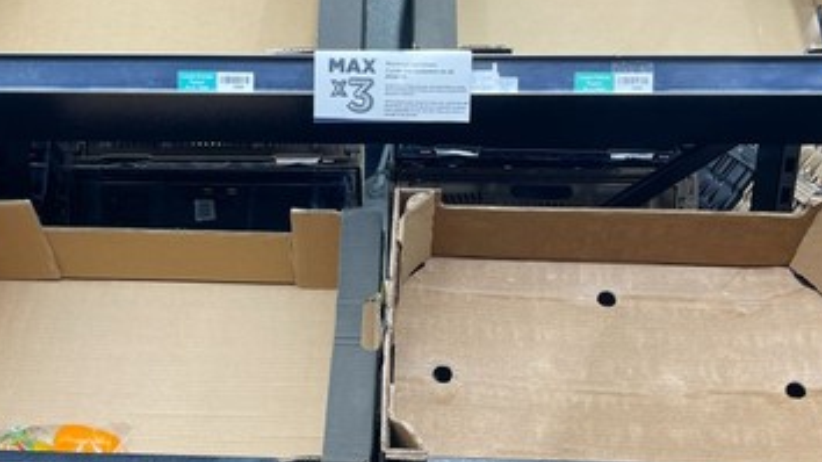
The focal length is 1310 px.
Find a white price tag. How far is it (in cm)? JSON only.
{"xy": [393, 87], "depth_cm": 142.1}
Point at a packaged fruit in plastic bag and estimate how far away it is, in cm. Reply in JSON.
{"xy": [35, 439], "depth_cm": 148.3}
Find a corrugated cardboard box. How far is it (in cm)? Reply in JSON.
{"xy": [655, 342], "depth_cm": 153.0}
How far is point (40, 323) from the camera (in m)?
1.61
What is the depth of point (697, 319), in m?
1.55
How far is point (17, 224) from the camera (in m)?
1.58
